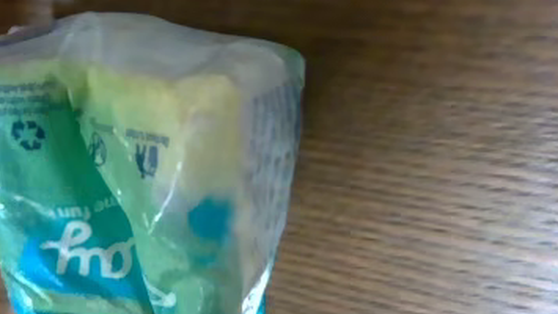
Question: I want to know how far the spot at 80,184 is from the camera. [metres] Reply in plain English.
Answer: The depth of the spot at 80,184 is 0.080 m.

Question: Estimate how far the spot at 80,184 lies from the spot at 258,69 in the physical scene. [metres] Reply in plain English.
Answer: The distance from the spot at 258,69 to the spot at 80,184 is 0.035 m.

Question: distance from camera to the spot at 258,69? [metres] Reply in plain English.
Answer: Measured from the camera, the spot at 258,69 is 0.071 m away.

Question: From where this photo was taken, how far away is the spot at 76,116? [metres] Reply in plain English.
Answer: Measured from the camera, the spot at 76,116 is 0.076 m away.

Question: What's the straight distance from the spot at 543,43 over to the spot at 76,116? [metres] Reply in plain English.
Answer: Between the spot at 543,43 and the spot at 76,116, the distance is 0.066 m.

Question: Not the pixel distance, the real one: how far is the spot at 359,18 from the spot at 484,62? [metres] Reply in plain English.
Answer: Measured point to point, the spot at 359,18 and the spot at 484,62 are 0.018 m apart.

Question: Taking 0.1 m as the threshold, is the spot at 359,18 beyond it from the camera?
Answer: No

